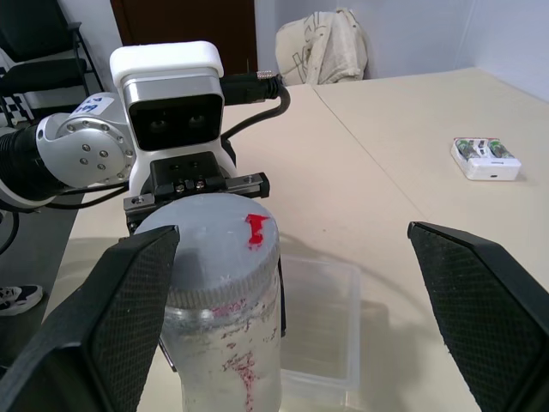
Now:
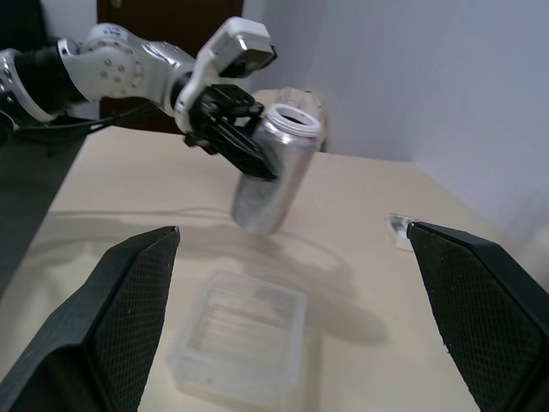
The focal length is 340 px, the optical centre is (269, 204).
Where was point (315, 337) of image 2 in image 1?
[379, 309]
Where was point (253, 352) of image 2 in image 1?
[309, 337]
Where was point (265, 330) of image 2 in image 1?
[320, 308]
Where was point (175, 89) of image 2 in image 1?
moved
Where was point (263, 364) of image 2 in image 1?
[322, 350]
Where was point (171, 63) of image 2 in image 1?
moved
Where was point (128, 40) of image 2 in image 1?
moved
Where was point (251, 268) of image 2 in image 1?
[297, 237]
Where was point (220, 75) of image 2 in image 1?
moved
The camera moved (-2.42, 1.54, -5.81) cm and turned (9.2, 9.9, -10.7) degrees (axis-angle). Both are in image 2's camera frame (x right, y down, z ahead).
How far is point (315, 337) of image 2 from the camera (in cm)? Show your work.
Same point in image 1: (379, 309)
Lens distortion: small
With the camera's turn undone = (379, 309) rotated by (-9.2, -9.9, 10.7) degrees = (295, 381)
Disparity in y = 381 − 337 = 44 px
Pixels from centre = 381 − 204 = 177 px
Depth = (focal length × move down − pixels from centre × move ahead) / disparity = (340 × 1.54 − 177 × (-5.81)) / 44 = (523.6 − (-1028.37)) / 44 = 1551.97 / 44 = 35.3 cm
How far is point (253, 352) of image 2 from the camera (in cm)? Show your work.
Same point in image 1: (309, 337)
Lens distortion: small
With the camera's turn undone = (309, 337) rotated by (-9.2, -9.9, 10.7) degrees = (218, 405)
Disparity in y = 405 − 352 = 53 px
Pixels from centre = 405 − 204 = 201 px
Depth = (focal length × move down − pixels from centre × move ahead) / disparity = (340 × 1.54 − 201 × (-5.81)) / 53 = (523.6 − (-1167.81)) / 53 = 1691.41 / 53 = 31.9 cm
